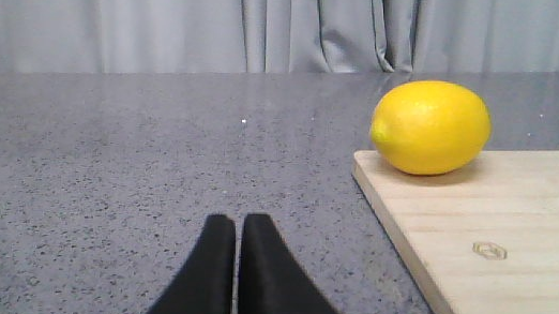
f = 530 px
1. Determine the left-right offset of the lemon at (429, 128) from the fingertips. Use inches.
5.0 in right
2. How far away along the pointing direction is the lemon at (429, 128) from the gripper fingertips? Use inches.
8.6 in
